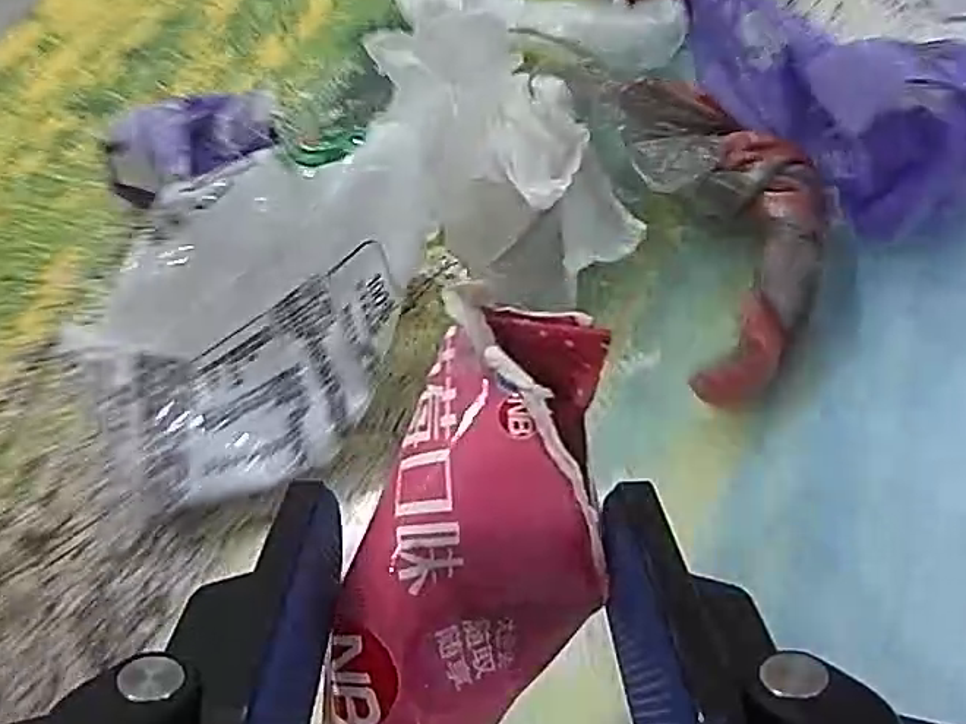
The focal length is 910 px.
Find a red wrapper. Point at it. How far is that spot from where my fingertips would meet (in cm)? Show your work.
Where the fingertips would meet: at (475, 528), depth ~ 12.9 cm
Red wrapper: at (479, 565), depth ~ 10.3 cm
Ahead = object depth - fingertip depth = 10.3 - 12.9 = -2.6 cm
Right of the fingertips ~ 0.0 cm
Down from the fingertips ~ -0.3 cm
Distance = sqrt(ahead**2 + right**2 + down**2) = sqrt((-2.6)**2 + 0.0**2 + (-0.3)**2) = 2.6 cm
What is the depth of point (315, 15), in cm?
32.2
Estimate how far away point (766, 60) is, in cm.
20.2
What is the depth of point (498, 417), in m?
0.118
